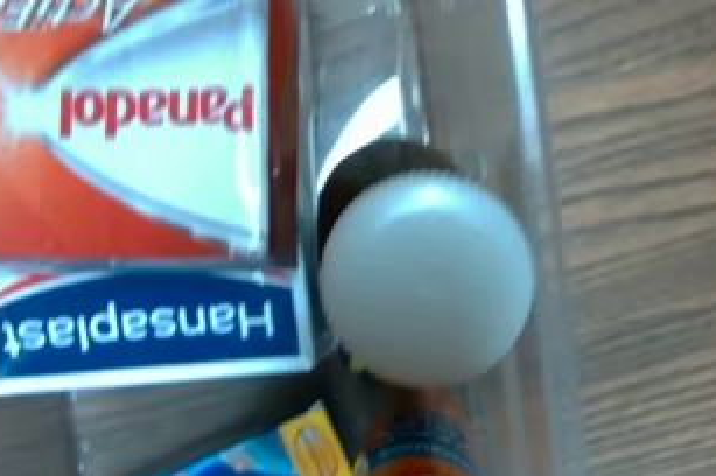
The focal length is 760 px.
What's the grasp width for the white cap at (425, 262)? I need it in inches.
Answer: 1.2
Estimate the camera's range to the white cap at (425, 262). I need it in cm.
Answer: 10.2
